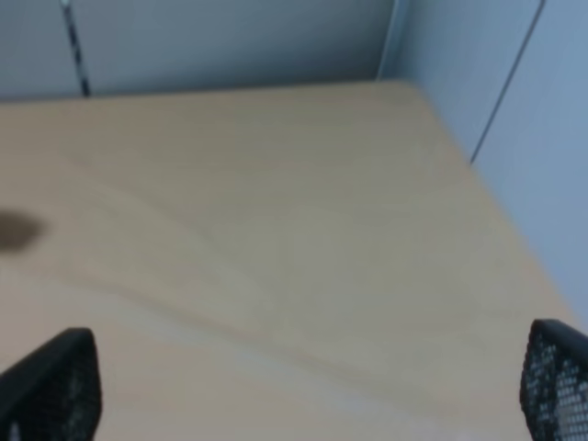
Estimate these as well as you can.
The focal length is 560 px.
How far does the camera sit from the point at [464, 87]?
Maybe 621 millimetres.
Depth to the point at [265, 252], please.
I'd say 509 millimetres.
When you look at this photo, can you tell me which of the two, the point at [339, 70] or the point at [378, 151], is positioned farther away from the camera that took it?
Probably the point at [339, 70].
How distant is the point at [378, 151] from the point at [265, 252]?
Approximately 198 millimetres.
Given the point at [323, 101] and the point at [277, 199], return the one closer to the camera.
Should be the point at [277, 199].
